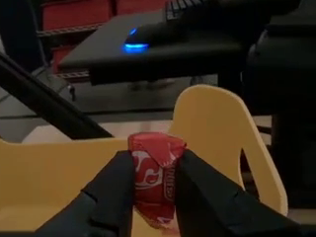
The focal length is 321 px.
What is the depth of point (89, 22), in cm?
214.9
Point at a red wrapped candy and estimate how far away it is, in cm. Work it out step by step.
Location: (153, 175)
Edge pixels: (144, 218), (159, 132)
Size in the image = √((159 − 144)² + (218 − 132)²) = 87 px
Real size ≈ 2.7 cm
Depth = focal length × real size ÷ size in the image = 321 × 2.7 ÷ 87 = 10.0 cm
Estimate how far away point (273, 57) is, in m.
0.237
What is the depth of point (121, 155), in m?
0.100
